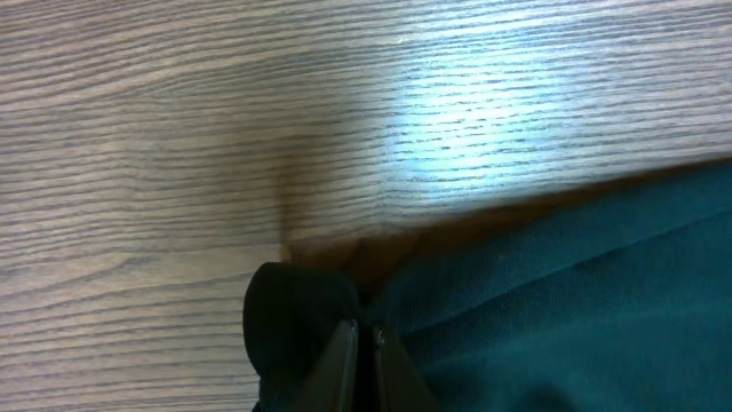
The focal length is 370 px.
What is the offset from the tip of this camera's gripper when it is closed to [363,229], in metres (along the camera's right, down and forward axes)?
(-0.001, -0.022, 0.091)

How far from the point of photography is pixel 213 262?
0.628 ft

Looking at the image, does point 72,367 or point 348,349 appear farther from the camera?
point 72,367

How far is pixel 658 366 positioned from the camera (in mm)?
188

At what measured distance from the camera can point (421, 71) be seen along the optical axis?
0.173 metres

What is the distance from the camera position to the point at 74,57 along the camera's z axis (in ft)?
0.576

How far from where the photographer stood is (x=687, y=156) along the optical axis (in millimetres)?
176

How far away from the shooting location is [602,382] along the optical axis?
0.622 feet

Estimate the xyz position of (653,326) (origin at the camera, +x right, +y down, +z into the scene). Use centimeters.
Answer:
(14.4, 6.0, 18.4)

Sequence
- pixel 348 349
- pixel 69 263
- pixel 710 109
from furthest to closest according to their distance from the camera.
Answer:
pixel 69 263
pixel 710 109
pixel 348 349

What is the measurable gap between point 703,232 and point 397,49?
17.1cm

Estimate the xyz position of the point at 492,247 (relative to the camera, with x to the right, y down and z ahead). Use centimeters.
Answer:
(6.0, 2.0, 17.9)

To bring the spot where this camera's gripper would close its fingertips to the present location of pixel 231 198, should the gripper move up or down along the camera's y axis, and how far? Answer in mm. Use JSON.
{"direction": "up", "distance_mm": 38}

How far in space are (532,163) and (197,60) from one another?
6.58 inches

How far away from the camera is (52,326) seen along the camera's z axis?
0.658 ft

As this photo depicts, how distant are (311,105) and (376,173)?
4.5cm

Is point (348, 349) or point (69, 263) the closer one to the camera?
point (348, 349)

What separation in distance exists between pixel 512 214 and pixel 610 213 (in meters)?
0.045

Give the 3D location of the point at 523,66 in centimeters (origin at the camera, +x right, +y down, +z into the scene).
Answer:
(7.2, -6.5, 17.1)

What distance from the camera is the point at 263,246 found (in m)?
0.189

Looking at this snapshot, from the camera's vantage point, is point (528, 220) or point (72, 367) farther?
point (72, 367)

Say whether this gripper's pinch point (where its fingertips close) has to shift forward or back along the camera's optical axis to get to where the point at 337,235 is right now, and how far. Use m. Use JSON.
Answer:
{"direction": "forward", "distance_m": 0.092}

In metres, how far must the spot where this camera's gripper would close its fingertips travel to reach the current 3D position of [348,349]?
0.021

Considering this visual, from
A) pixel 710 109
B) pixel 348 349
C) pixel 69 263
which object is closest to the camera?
pixel 348 349

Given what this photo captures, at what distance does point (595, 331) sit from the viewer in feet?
0.601

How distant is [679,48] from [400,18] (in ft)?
0.420

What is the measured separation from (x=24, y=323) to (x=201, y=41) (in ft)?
0.591
